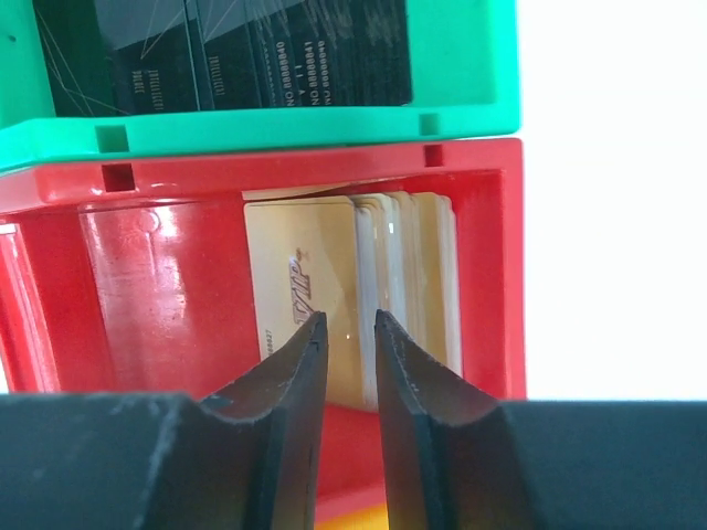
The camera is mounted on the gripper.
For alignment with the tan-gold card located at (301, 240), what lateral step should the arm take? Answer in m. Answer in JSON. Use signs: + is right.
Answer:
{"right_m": -0.021}
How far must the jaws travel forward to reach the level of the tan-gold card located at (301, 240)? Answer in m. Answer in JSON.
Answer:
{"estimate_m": 0.043}
